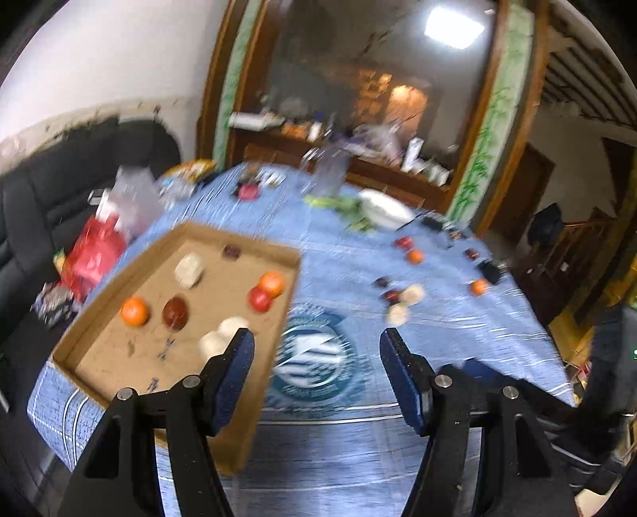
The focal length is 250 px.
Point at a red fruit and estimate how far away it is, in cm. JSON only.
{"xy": [260, 299], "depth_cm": 28.3}
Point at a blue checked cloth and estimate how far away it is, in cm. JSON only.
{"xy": [438, 350], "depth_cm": 31.5}
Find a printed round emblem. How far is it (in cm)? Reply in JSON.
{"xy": [315, 358], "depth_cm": 26.4}
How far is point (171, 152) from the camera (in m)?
1.057
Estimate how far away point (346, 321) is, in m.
0.323
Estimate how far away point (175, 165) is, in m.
1.110
